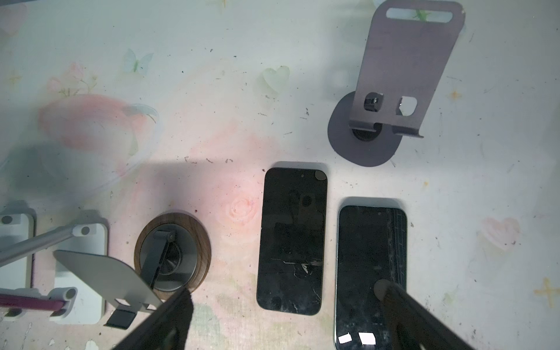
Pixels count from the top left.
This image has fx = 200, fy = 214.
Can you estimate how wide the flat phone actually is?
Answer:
7.2 cm
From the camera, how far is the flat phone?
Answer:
22.2 cm
